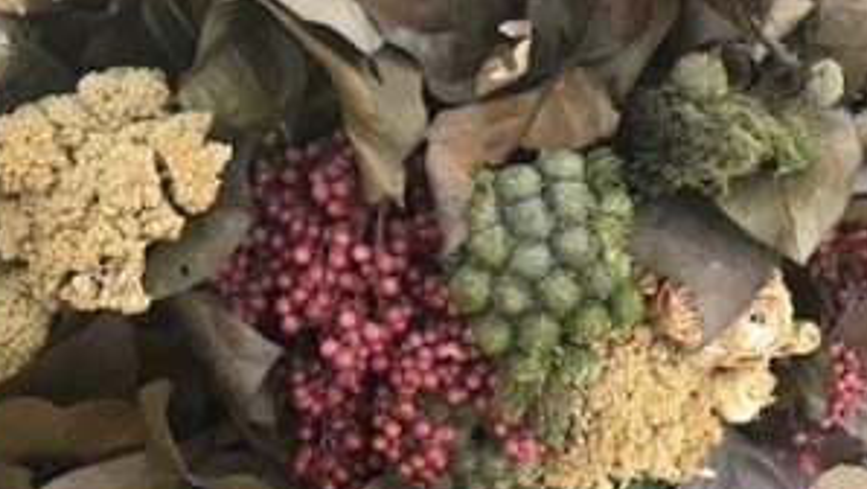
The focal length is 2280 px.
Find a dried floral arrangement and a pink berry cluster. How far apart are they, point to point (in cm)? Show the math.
Dried floral arrangement: pixel (370, 193), depth: about 84.6 cm
Pink berry cluster: pixel (359, 333), depth: about 85.0 cm
Gap across the image: about 5.2 cm
Depth gap = 85.0 - 84.6 = 0.4 cm
Straight-line distance = sqrt(gap across the image^2 + depth gap^2) = sqrt(5.2^2 + 0.4^2) = 5.2 cm
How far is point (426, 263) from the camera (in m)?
0.864
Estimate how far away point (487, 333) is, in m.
0.839
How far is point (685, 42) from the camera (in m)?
0.891
